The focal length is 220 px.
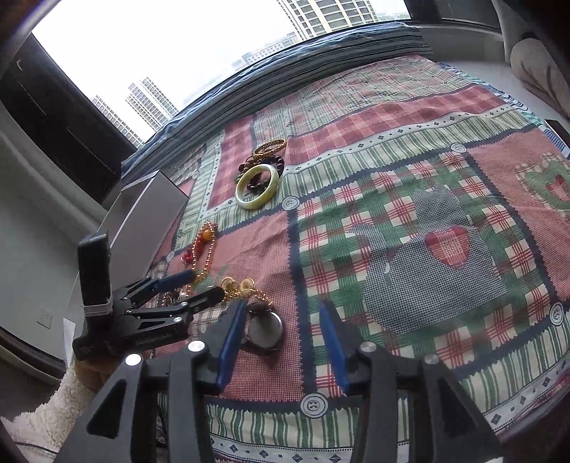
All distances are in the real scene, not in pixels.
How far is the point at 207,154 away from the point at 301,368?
554 millimetres

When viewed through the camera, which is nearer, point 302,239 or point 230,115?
point 302,239

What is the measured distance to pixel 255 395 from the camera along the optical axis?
0.172 meters

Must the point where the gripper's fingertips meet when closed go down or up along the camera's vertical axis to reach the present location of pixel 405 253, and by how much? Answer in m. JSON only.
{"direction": "up", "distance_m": 0.030}

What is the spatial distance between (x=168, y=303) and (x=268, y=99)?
573 millimetres

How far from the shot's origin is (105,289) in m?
0.133

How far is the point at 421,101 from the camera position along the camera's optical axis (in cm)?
26.5

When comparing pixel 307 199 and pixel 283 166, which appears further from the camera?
pixel 283 166

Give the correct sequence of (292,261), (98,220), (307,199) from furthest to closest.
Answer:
(98,220) → (307,199) → (292,261)

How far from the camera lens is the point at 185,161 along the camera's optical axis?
60.7cm

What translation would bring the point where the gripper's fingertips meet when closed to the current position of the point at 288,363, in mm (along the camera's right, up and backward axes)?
(5, -71, -51)

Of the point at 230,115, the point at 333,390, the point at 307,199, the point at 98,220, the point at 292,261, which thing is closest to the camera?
the point at 333,390

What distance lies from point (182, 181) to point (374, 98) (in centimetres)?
50.6

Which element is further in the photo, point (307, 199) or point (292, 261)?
point (307, 199)

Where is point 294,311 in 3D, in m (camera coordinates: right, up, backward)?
(0.012, -0.063, -0.207)

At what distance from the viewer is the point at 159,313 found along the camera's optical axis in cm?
17.6

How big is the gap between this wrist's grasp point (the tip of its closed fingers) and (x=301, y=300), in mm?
84

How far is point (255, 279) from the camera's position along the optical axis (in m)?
0.250

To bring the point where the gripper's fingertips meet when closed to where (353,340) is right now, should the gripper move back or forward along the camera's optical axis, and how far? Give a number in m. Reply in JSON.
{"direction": "back", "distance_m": 0.048}

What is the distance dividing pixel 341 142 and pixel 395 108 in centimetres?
13.1

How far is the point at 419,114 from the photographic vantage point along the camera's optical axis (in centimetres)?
25.1

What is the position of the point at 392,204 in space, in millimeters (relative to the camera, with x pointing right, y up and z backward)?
(119, 45, -211)

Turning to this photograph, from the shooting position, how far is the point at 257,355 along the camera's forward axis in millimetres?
195

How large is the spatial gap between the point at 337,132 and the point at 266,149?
144 millimetres

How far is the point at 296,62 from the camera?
1.440 ft

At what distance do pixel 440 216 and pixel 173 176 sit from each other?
0.678 m

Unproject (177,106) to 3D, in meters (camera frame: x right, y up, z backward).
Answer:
(-0.465, 0.628, -0.753)
